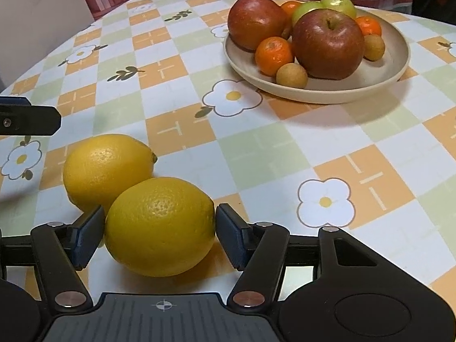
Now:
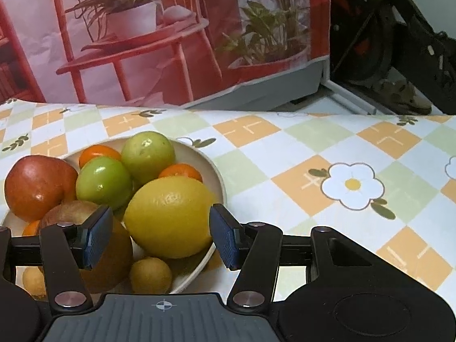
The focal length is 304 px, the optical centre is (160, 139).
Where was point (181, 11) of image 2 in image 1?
out of view
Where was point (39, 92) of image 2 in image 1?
out of view
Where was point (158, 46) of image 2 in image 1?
out of view
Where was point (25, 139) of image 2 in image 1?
[188, 12]
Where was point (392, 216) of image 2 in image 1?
out of view
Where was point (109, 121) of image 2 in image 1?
hidden
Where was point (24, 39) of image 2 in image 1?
out of view
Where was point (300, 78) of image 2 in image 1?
hidden
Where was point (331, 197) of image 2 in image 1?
out of view
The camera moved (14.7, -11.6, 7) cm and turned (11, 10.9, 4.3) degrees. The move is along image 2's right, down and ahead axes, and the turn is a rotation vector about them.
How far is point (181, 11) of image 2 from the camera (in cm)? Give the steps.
Match in image 1: out of view, so can't triangulate
Estimated depth ≈ 81.6 cm
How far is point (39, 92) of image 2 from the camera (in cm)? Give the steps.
Match in image 1: out of view, so can't triangulate
Estimated depth ≈ 80.7 cm
